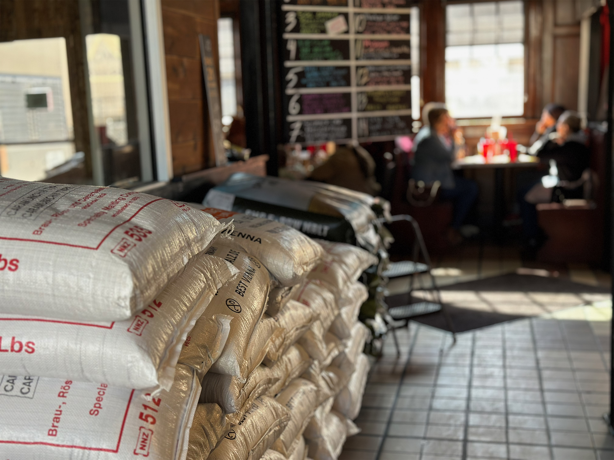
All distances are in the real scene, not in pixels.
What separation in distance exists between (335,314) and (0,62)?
2.44 metres

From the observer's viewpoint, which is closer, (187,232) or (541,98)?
(187,232)

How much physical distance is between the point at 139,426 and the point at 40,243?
37 centimetres

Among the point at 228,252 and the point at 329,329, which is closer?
the point at 228,252

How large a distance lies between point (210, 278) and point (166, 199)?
22 cm

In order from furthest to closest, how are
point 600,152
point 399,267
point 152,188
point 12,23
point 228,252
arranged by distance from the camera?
point 600,152
point 399,267
point 12,23
point 152,188
point 228,252

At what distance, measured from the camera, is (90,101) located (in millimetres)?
3676

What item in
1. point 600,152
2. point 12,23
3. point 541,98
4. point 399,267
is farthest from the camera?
point 541,98

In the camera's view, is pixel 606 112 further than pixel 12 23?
Yes

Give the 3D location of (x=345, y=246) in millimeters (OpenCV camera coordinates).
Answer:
(170, 75, 2963)

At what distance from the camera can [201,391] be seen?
1553 millimetres

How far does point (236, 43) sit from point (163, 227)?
25.6 feet

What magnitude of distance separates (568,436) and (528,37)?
22.4ft

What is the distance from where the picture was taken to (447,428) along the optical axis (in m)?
3.06

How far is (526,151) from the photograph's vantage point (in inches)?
318

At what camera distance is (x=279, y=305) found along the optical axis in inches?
80.5

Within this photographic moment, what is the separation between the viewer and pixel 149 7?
271cm

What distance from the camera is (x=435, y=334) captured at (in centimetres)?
439

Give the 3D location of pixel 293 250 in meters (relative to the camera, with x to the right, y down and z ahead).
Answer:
(-0.04, 0.06, 2.05)

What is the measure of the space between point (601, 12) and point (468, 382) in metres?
5.49

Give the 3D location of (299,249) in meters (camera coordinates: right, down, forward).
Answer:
(-0.02, 0.06, 2.10)

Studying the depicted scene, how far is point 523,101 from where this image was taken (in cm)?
876

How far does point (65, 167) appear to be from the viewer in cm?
401
